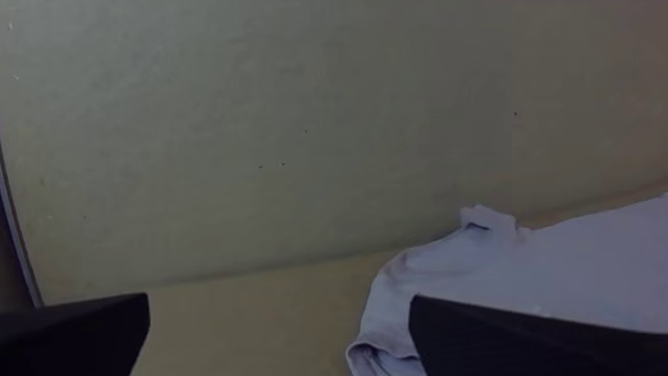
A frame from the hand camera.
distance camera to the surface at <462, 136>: 58 cm
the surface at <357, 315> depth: 39 cm
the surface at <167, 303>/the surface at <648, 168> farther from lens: the surface at <648, 168>
